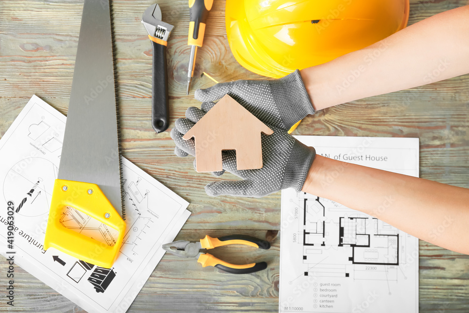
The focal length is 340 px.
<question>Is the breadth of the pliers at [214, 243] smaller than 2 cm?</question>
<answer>no</answer>
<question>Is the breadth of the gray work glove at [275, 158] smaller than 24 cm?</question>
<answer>yes</answer>
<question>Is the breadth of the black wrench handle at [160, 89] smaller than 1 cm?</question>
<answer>no</answer>
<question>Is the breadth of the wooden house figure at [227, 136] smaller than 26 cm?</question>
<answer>yes</answer>
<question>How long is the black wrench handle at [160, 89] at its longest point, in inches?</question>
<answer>about 5.7 in</answer>
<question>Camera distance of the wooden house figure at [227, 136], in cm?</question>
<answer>about 43.2 cm</answer>
